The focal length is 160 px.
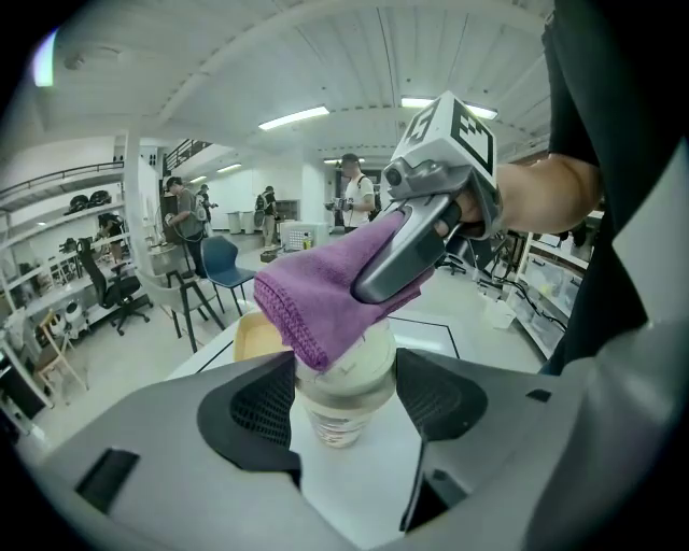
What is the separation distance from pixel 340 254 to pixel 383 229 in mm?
45

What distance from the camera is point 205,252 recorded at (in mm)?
1364

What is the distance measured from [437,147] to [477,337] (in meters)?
2.145

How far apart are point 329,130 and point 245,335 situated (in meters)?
4.584

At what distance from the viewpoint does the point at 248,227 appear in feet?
15.664

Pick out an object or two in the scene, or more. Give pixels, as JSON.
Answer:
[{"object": "cup", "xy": [342, 421]}]

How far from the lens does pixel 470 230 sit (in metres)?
0.124

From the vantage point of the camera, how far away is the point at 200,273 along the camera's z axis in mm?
2442

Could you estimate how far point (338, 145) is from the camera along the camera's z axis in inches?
162.26

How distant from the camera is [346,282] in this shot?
130 millimetres

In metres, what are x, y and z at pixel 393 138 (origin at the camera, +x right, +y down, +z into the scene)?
(1.258, -3.595, 3.412)

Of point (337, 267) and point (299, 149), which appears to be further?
point (299, 149)

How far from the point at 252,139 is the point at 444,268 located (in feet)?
18.496

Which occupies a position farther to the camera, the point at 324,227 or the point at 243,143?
the point at 243,143

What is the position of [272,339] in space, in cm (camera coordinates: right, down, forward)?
(-17.0, 15.1, 35.1)

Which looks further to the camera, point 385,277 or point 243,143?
point 243,143

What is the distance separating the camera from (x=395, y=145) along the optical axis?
390.2 cm

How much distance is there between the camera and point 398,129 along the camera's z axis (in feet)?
9.523
